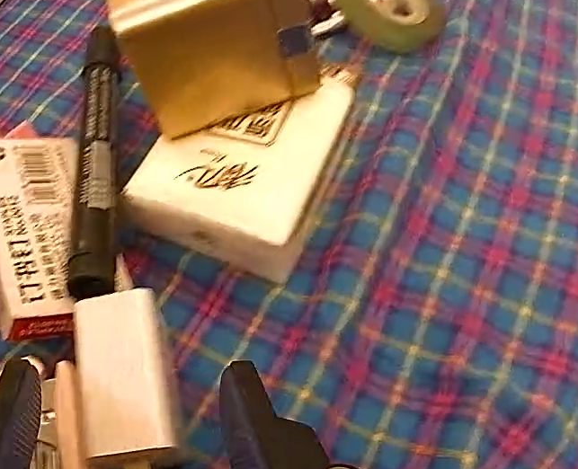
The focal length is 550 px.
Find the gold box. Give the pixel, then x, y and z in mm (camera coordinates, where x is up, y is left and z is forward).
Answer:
[204, 28], at (54, 20, 137)

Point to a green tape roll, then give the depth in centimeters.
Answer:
(388, 1), 21.5 centimeters

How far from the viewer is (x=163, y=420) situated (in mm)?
109

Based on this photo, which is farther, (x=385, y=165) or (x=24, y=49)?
(x=24, y=49)

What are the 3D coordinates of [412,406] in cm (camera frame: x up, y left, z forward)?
(-4.7, -3.7, 14.8)

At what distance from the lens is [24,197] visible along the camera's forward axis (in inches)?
6.07

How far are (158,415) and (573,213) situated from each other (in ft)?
0.503

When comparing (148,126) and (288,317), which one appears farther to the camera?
(148,126)

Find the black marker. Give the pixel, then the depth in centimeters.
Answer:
(98, 153), 16.1 centimeters

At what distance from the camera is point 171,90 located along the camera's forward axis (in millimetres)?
149

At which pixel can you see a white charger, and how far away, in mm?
(128,385), 112 mm

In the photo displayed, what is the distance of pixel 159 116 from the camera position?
6.07 inches

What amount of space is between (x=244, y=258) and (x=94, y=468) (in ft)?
0.249

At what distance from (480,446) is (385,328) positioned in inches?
1.77

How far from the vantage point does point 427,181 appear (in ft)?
0.601

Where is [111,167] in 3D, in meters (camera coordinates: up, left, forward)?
(0.021, 0.054, 0.162)

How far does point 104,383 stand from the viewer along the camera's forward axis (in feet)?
0.368

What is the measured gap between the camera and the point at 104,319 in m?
0.123

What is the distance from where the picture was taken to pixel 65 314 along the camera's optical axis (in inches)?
5.55

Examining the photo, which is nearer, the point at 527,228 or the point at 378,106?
the point at 527,228

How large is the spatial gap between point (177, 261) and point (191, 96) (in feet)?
0.172
